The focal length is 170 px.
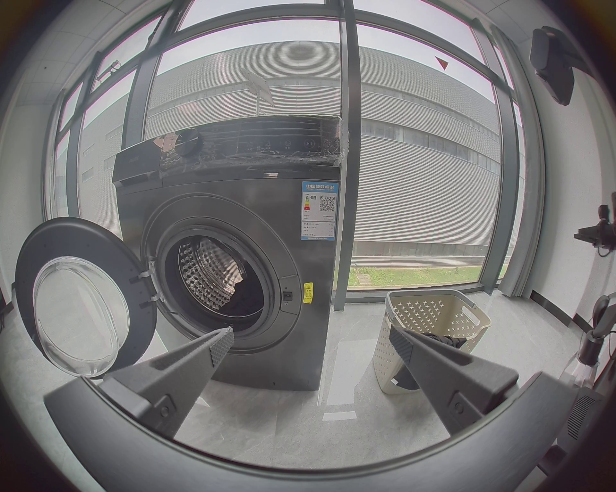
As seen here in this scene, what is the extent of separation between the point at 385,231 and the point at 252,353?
960 mm

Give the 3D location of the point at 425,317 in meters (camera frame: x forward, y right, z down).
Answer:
(0.617, 0.528, 0.321)

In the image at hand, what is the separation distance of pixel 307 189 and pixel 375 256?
90.2cm

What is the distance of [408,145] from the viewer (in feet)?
2.698

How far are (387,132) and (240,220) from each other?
0.981m

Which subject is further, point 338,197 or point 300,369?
point 300,369

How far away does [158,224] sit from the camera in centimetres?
31.8

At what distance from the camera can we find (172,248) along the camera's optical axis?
346 millimetres

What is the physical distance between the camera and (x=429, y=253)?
1054mm

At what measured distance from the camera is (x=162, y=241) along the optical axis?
33.3 cm

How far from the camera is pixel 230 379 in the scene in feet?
1.612

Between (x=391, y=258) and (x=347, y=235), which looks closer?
(x=347, y=235)

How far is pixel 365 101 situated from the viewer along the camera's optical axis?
28.83 inches

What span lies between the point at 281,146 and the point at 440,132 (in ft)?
3.945

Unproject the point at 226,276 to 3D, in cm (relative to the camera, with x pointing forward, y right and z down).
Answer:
(65.7, -34.3, 13.0)

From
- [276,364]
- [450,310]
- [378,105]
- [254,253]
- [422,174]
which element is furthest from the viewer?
[422,174]

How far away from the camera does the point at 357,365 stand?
2.086 ft
